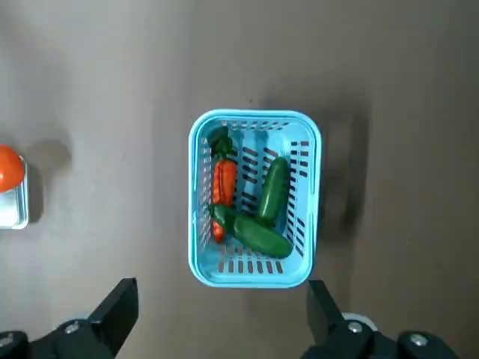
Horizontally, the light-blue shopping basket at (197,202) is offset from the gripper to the left.
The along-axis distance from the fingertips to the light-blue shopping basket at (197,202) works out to 12 in.
